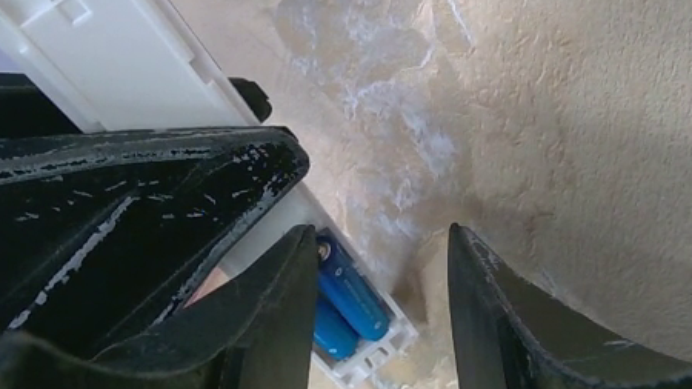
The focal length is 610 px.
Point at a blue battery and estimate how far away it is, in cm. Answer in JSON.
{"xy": [343, 286], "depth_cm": 16.1}
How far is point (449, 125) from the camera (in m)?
0.16
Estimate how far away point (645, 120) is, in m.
0.12
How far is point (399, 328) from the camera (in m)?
0.18
